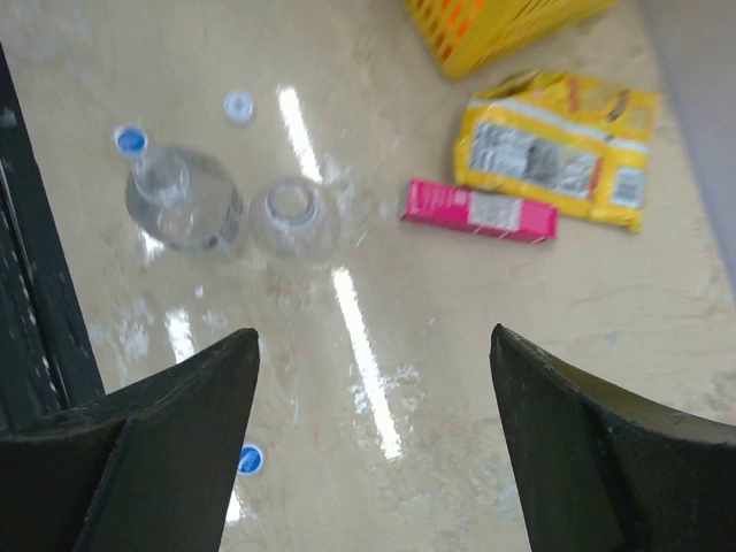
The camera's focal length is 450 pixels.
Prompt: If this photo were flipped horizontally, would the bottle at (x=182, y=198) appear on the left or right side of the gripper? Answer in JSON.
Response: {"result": "right"}

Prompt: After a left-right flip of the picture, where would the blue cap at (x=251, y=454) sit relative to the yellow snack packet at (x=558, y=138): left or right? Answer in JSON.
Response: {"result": "right"}

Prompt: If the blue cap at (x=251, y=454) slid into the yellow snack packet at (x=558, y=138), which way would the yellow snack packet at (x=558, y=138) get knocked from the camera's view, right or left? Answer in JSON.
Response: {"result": "right"}

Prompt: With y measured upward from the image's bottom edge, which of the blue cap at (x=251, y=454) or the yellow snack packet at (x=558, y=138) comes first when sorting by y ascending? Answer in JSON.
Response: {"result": "the blue cap"}

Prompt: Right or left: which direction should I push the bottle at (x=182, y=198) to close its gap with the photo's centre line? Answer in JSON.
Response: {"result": "right"}

